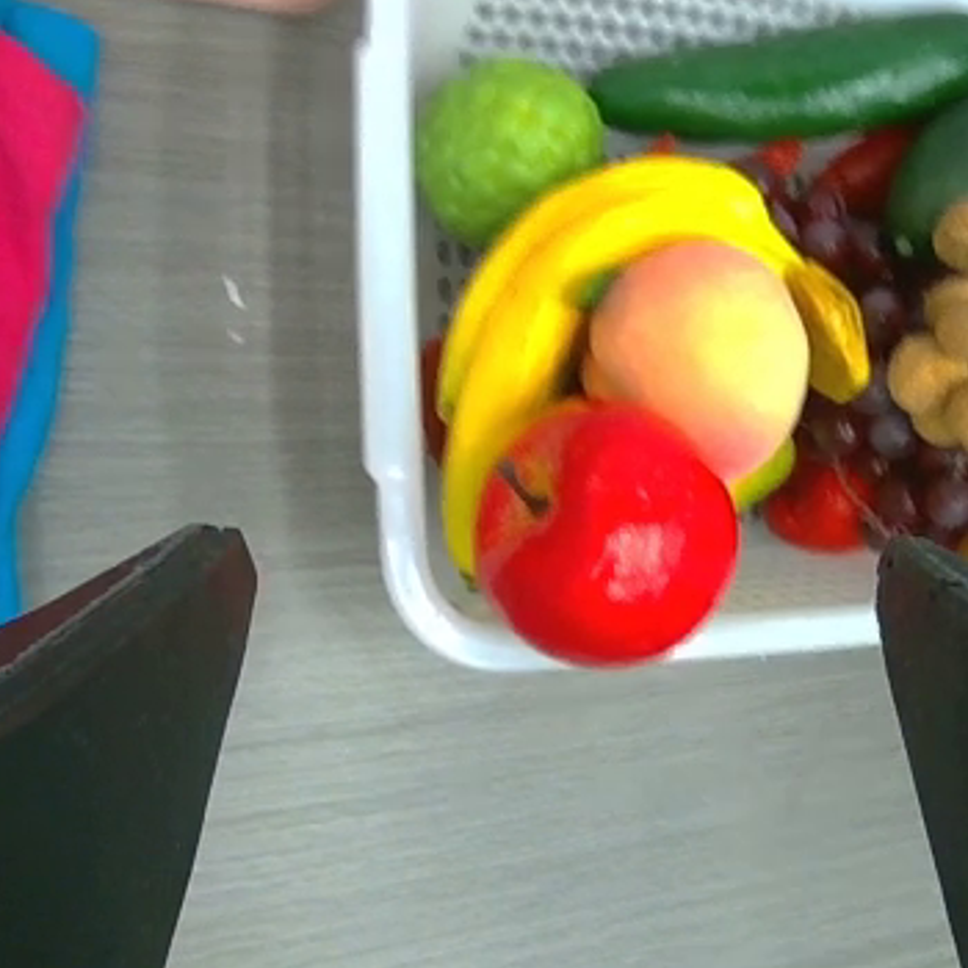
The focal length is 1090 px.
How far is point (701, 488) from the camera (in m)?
0.30
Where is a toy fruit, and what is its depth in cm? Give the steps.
Position in the image: (609, 529)
Opposite edges: (511, 445), (693, 627)
Span in the image = sqrt((693 - 511)**2 + (627 - 445)**2) = 257 px
Real span ~ 7.3 cm
Depth = focal length * real span / span in the image = 1090 * 7.3 / 257 = 31.0 cm
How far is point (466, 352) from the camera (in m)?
0.36
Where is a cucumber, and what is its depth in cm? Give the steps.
Position in the image: (842, 78)
Opposite edges: (789, 31), (807, 137)
Span in the image = sqrt((807 - 789)**2 + (137 - 31)**2) = 108 px
Real span ~ 4.4 cm
Depth = focal length * real span / span in the image = 1090 * 4.4 / 108 = 44.4 cm
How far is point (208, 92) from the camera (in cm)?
43.0
